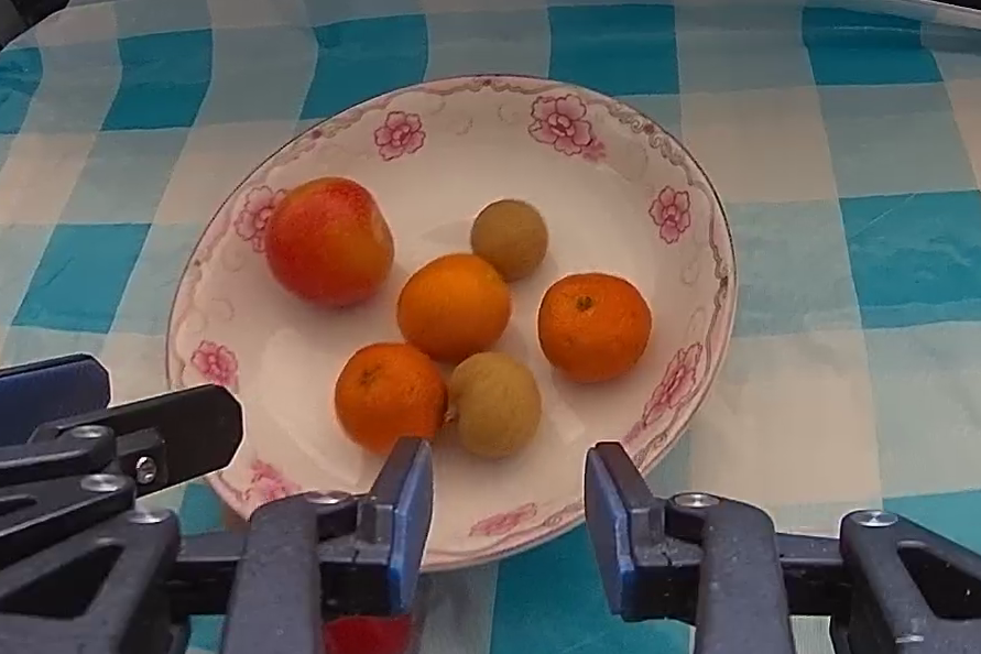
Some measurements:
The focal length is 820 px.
| the brown-green fruit at (493, 396) grasp width | 2.5 cm |
| the plate-the brown-green fruit at (493, 396) closer to camera | the brown-green fruit |
| viewer distance to the blue-checked cloth at (958, 347) | 23.2 cm |
